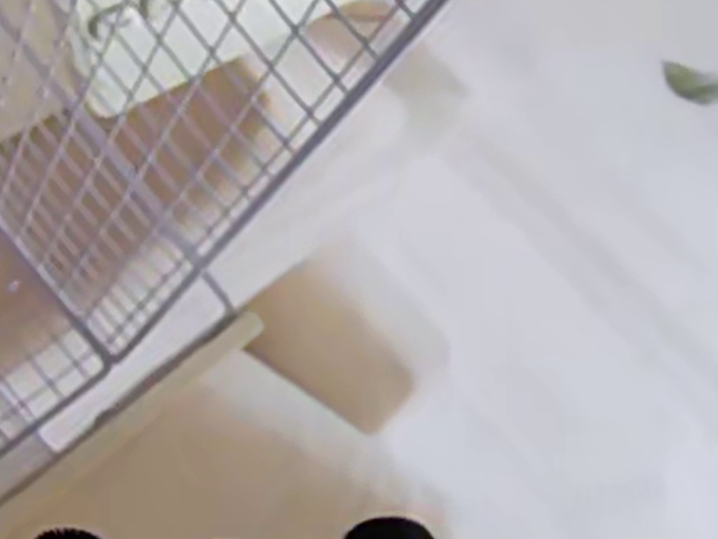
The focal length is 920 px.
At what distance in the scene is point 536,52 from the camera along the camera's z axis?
2.770 ft

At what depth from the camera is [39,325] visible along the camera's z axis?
52.1 centimetres

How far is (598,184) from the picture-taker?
80.9 centimetres

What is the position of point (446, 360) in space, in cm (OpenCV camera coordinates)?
(6.2, 6.7, 65.9)

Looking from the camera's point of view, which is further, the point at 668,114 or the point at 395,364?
the point at 668,114

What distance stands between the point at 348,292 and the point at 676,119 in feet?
1.39

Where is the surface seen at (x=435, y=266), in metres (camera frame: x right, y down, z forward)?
(0.056, 0.000, 0.691)

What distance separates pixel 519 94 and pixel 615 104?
109mm

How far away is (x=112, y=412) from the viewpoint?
0.53 metres

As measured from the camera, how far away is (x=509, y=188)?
760 millimetres

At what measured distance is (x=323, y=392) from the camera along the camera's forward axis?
1.980 ft

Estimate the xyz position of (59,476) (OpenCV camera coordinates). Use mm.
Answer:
(-170, 117, 500)

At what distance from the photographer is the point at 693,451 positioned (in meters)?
0.73

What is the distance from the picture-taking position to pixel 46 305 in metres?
0.53

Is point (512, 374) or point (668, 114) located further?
point (668, 114)

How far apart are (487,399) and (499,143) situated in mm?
228

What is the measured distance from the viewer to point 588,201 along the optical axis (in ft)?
2.61

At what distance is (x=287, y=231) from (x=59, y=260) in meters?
0.17

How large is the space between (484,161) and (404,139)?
0.07 meters

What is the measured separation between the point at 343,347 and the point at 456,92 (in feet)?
0.86
